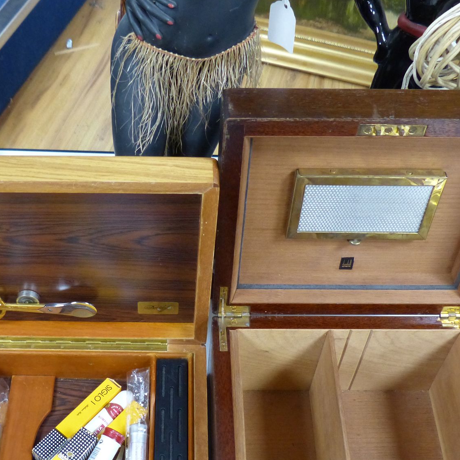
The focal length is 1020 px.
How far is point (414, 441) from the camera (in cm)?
92.5
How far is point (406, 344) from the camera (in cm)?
90.8
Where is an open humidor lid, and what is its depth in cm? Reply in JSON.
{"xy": [12, 242], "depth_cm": 81.8}
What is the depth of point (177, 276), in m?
0.84
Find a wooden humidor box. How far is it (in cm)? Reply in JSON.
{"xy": [365, 340], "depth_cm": 90.2}
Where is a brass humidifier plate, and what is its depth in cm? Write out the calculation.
Pixel: (365, 204)
Edge pixels: (291, 207), (438, 199)
Apparent size = √((438 − 291)² + (207 − 199)²) = 147 px
Real size ≈ 12.0 cm
Depth = focal length × real size ÷ apparent size = 1020 × 12.0 ÷ 147 = 83.3 cm
